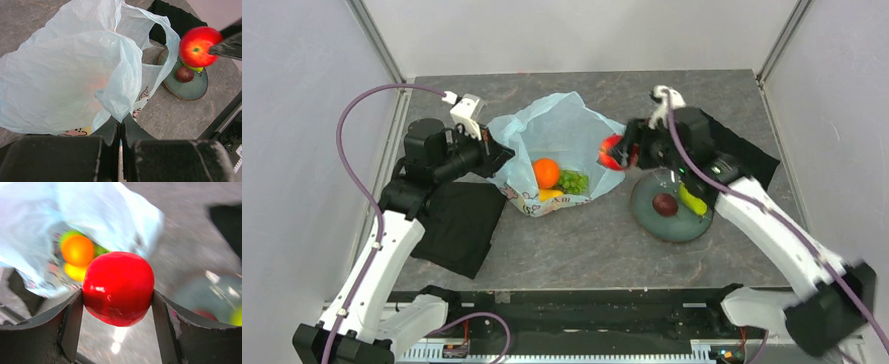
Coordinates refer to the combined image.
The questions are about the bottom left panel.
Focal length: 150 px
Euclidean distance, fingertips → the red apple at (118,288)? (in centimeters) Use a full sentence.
From the end effector fingertips to the red apple at (118,288) it is 2.7 cm.
